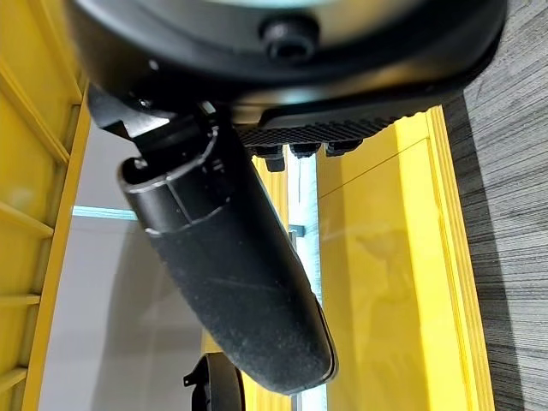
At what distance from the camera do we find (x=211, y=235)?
0.06 meters

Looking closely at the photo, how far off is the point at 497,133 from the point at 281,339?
744 millimetres

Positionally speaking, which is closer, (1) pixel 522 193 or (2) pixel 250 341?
(2) pixel 250 341

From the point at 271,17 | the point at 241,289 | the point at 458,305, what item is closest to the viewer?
the point at 271,17

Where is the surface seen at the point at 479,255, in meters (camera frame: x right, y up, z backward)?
(0.473, -0.096, -0.592)

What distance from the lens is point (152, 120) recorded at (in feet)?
0.18

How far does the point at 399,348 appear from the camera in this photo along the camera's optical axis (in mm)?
554

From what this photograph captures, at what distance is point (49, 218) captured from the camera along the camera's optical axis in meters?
0.59

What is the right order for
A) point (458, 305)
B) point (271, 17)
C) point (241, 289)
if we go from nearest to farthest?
point (271, 17), point (241, 289), point (458, 305)

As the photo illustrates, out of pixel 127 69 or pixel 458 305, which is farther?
pixel 458 305

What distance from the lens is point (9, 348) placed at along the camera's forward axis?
48.2 centimetres

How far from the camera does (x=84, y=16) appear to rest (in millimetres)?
42

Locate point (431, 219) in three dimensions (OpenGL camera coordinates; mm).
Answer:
(318, -11, -518)

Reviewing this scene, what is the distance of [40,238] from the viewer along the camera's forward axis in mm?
561

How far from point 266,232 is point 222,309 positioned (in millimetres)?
23

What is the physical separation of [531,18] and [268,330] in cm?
83.7

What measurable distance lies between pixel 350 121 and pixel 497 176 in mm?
702

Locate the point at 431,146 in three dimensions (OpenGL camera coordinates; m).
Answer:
(0.331, 0.141, -0.542)

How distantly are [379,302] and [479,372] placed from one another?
21.6 cm

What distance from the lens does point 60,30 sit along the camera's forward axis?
563 mm

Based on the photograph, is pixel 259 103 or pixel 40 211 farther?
pixel 40 211

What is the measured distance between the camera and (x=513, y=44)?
1.815 feet

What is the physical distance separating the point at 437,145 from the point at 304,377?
0.60 metres
